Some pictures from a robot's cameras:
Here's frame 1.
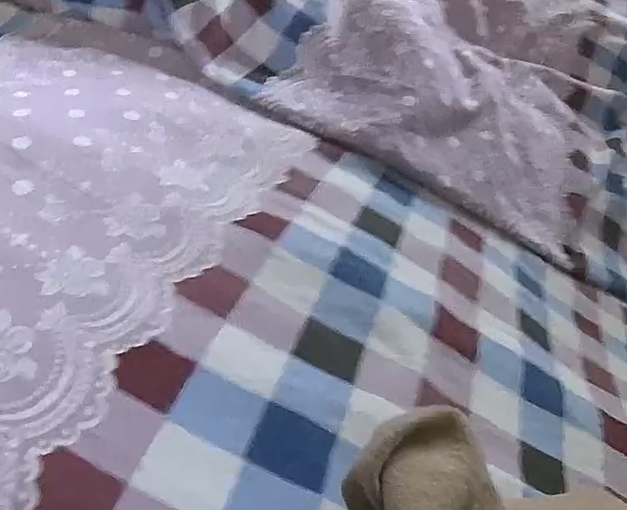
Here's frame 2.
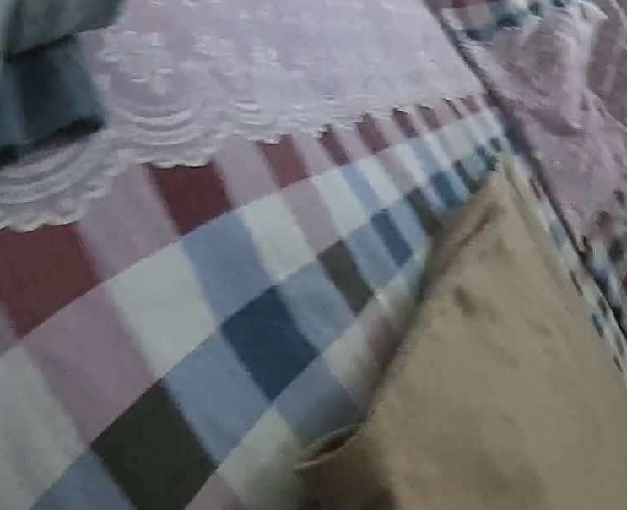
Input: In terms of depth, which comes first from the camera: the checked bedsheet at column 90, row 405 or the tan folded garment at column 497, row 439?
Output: checked bedsheet
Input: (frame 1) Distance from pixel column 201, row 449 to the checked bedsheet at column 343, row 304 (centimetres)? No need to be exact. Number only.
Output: 9
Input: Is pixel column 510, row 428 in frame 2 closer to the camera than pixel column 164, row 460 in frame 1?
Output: no
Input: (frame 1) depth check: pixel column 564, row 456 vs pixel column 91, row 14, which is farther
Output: pixel column 91, row 14
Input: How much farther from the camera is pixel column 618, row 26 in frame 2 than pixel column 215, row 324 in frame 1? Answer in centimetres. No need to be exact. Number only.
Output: 40
